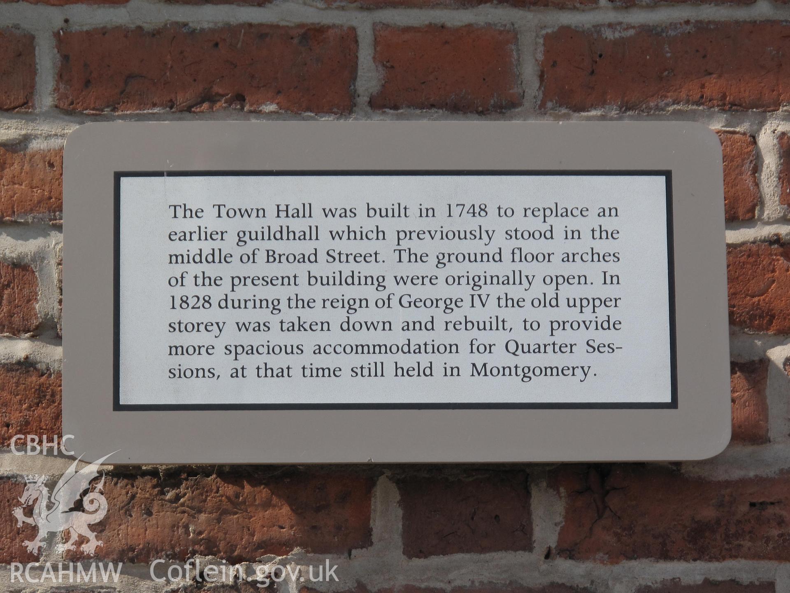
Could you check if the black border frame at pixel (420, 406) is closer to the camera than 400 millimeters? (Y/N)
N
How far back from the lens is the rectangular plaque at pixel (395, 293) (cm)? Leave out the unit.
71.4
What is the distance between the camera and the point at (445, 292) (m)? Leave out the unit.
0.714
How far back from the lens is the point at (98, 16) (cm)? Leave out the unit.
76.3
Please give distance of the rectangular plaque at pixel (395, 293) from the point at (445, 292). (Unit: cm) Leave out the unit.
3.8
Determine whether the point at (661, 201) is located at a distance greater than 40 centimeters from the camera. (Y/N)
Y
